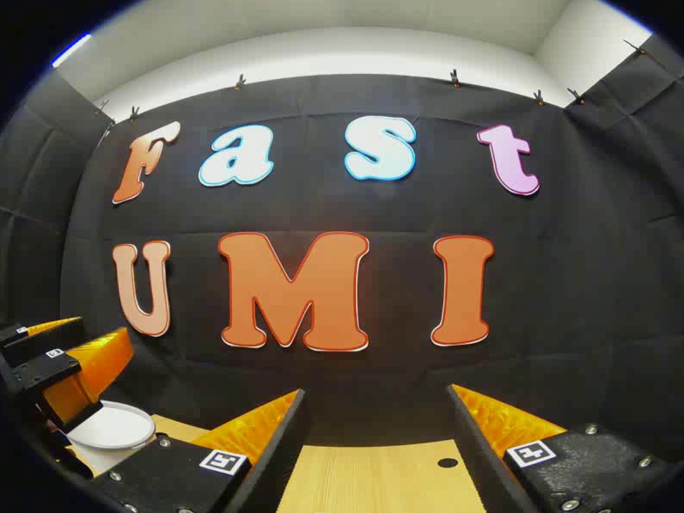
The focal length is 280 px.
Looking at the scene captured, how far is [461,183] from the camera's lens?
52.5 centimetres

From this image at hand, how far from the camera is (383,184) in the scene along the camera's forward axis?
0.524 meters

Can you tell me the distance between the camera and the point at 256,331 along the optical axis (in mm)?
470

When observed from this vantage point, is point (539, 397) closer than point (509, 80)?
Yes

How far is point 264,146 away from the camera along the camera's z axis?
560 mm

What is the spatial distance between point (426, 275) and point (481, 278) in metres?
0.113

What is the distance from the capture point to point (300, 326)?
1.543 ft

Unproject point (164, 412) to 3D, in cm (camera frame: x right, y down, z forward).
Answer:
(-48.0, 44.5, 48.9)

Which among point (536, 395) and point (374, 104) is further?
point (374, 104)

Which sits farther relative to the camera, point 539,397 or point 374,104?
point 374,104

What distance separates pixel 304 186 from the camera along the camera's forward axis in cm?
52.9

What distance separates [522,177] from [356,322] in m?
0.538

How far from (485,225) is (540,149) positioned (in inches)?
14.66

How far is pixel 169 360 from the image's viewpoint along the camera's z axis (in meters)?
0.487

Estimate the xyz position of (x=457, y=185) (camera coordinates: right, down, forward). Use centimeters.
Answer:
(23.9, -17.4, 52.4)

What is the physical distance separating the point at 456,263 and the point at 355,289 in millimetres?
197

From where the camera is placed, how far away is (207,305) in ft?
1.596

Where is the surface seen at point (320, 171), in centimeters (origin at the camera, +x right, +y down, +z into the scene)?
(-4.7, -19.7, 53.6)

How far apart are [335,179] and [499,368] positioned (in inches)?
21.66

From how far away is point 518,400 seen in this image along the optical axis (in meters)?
0.428

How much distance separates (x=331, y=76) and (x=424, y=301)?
0.700 meters
